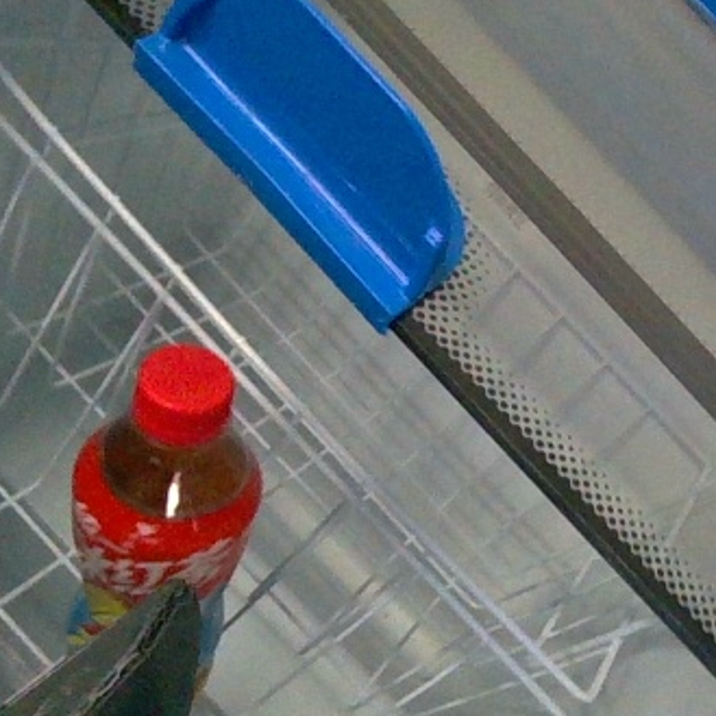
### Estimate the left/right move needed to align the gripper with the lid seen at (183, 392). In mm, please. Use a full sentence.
The left-right offset of the lid seen at (183, 392) with respect to the end effector is 98 millimetres left.

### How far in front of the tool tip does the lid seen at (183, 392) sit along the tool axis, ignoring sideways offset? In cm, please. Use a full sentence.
Along the tool axis, the lid seen at (183, 392) sits beyond the tool tip by 15.7 centimetres.

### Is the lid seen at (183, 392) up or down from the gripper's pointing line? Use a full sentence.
In the end effector's frame, pointing straight at the lid seen at (183, 392) requires the gripper to move down.

